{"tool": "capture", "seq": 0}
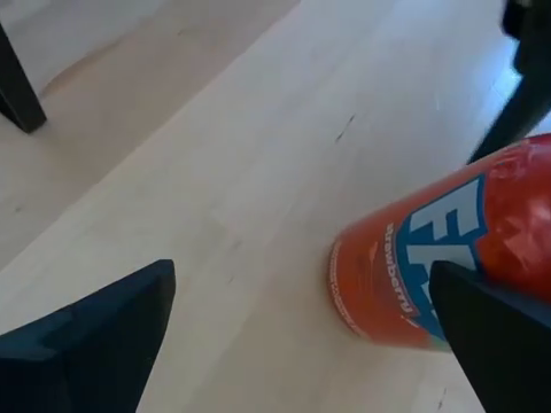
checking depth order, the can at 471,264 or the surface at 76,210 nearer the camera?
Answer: can at 471,264
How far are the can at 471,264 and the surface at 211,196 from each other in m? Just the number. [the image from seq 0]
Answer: 0.122
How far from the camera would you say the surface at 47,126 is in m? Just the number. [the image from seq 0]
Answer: 0.170
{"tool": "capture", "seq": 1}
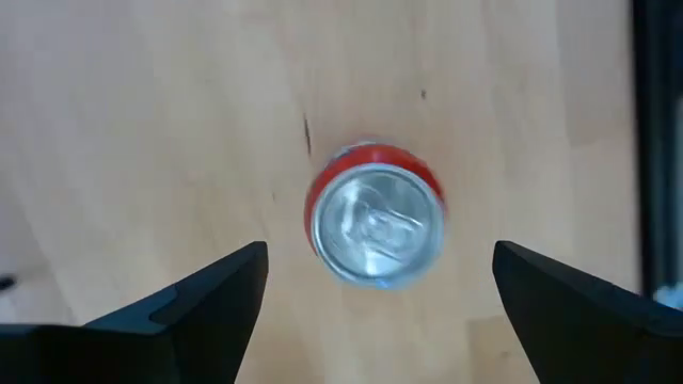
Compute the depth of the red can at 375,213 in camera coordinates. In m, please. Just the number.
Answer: 0.139
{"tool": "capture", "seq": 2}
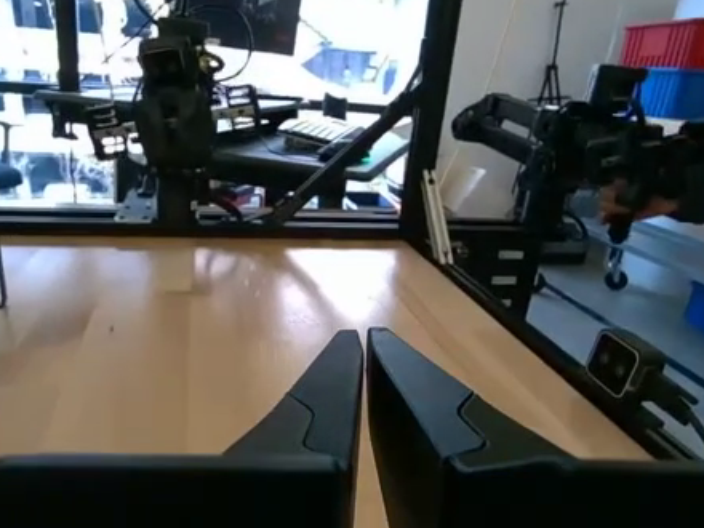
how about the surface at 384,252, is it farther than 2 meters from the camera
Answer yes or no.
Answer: no
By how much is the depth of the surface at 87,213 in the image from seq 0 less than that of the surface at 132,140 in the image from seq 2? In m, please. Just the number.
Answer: 0.386
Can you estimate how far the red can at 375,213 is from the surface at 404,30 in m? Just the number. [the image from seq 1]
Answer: 0.155
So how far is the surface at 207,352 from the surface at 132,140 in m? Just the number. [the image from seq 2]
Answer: 0.267
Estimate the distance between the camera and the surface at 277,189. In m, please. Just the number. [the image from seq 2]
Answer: 1.027
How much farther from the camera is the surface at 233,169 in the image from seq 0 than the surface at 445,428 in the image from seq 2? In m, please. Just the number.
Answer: 0.128
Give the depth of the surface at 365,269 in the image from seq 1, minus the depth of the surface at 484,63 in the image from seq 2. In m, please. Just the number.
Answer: -3.146
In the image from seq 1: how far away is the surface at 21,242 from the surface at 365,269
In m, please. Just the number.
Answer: 0.307
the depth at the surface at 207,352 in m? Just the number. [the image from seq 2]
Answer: 0.443
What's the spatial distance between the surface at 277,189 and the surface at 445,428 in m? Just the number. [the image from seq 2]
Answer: 0.989
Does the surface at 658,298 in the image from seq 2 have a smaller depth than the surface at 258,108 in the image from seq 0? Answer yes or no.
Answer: no
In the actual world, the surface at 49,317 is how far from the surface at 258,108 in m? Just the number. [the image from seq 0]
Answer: 0.163
